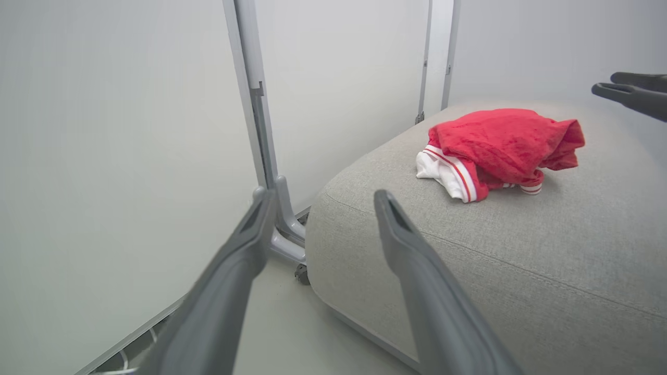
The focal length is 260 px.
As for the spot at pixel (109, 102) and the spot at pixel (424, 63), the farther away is the spot at pixel (424, 63).
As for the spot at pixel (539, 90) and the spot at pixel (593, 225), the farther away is the spot at pixel (539, 90).
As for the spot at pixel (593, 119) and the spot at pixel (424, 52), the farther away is the spot at pixel (424, 52).
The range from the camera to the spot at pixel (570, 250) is 0.268 m.
